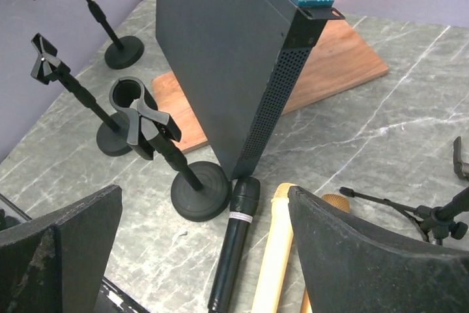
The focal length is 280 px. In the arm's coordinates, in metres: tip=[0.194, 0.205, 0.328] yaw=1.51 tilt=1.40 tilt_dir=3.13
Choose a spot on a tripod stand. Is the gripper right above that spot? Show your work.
Tripod stand: pixel (438, 223)
Where the gripper would land: (267, 270)
Gap right in the picture ≈ 0.208 m
Gap up in the picture ≈ 0.039 m
Picture right, in the arm's axes = (cos(yaw), sin(yaw)) = (cos(1.51), sin(1.51)) = (0.061, 0.998)
Picture up, in the arm's axes = (-sin(yaw), cos(yaw)) = (-0.998, 0.061)
Move = gap right × picture right + gap up × picture up = 0.208 × (0.061, 0.998) + 0.039 × (-0.998, 0.061) = (-0.026, 0.210) m
Target = tip + move = (0.194, 0.205) + (-0.026, 0.210) = (0.168, 0.415) m
Distance to move = √((-0.026)² + 0.210²) = 0.212 m
Lined up (within 0.02 m)? 0.212 ≥ 0.02, so no
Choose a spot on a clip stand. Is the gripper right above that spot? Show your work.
Clip stand: pixel (202, 186)
Where the gripper would land: (267, 270)
Gap right in the picture ≈ -0.099 m
Gap up in the picture ≈ 0.141 m
Picture right, in the arm's axes = (cos(yaw), sin(yaw)) = (cos(1.51), sin(1.51)) = (0.061, 0.998)
Picture up, in the arm's axes = (-sin(yaw), cos(yaw)) = (-0.998, 0.061)
Move = gap right × picture right + gap up × picture up = -0.099 × (0.061, 0.998) + 0.141 × (-0.998, 0.061) = (-0.147, -0.090) m
Target = tip + move = (0.194, 0.205) + (-0.147, -0.090) = (0.047, 0.115) m
Distance to move = √((-0.147)² + (-0.090)²) = 0.172 m
Lined up (within 0.02 m)? 0.172 ≥ 0.02, so no
